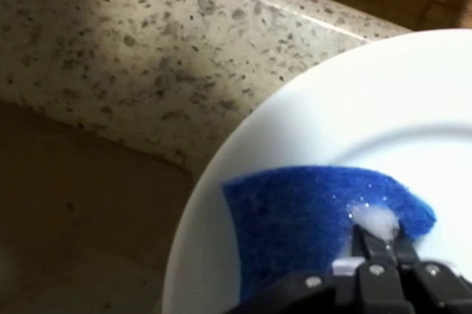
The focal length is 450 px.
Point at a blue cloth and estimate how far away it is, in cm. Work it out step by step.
Location: (291, 219)
Edge pixels: (237, 241), (400, 183)
Apparent size = sqrt((400 - 237)^2 + (241 - 183)^2) = 173 px
True size: about 6.6 cm
Distance from the camera = focal length * true size / apparent size = 450 * 6.6 / 173 = 17.2 cm
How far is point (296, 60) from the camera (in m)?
0.18
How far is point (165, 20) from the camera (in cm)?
18.6
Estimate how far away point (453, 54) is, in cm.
16.5
